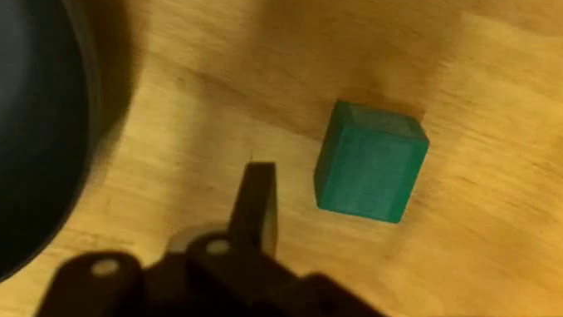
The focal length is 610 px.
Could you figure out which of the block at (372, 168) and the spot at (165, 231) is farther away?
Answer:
The spot at (165, 231).
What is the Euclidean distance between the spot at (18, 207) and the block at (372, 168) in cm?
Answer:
13.9 centimeters.
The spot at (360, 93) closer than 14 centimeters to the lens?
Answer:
No.
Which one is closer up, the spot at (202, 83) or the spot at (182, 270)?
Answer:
The spot at (182, 270).
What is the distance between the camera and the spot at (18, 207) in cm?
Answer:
24.7 centimeters.
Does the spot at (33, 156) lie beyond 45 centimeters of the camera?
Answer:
No.
